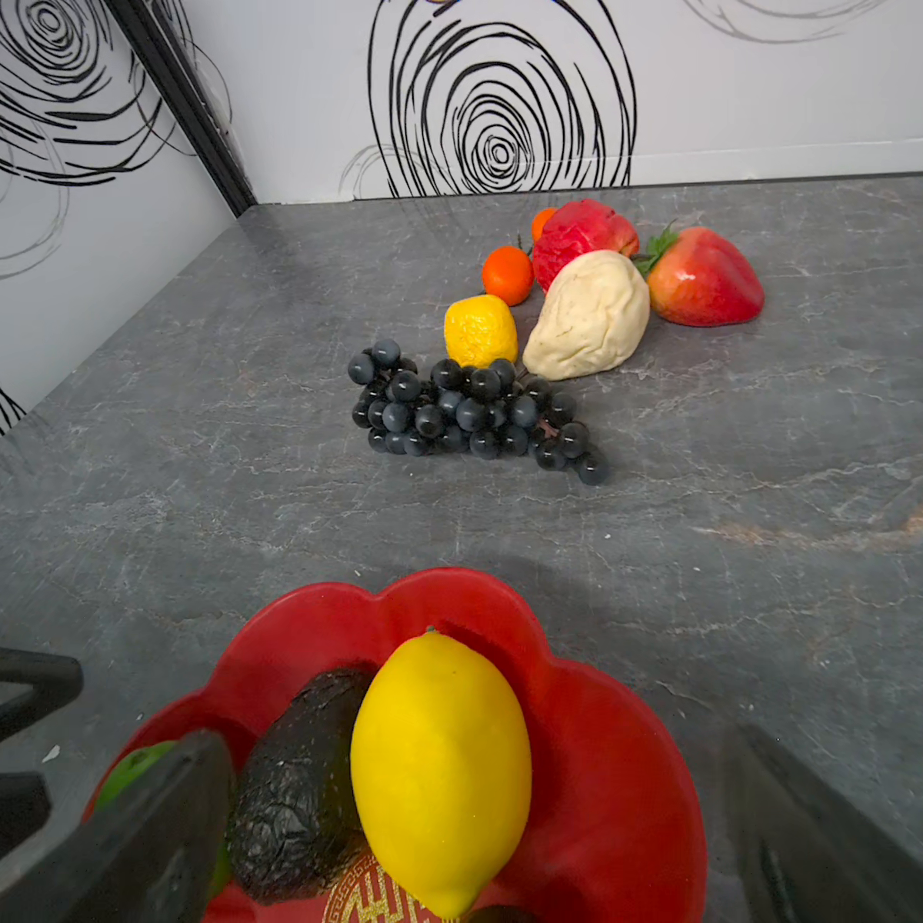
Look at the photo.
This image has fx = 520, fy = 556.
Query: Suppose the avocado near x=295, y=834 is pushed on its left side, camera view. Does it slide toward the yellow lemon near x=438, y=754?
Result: yes
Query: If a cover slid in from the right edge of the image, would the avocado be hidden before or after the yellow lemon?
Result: after
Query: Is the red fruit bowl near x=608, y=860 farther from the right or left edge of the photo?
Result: left
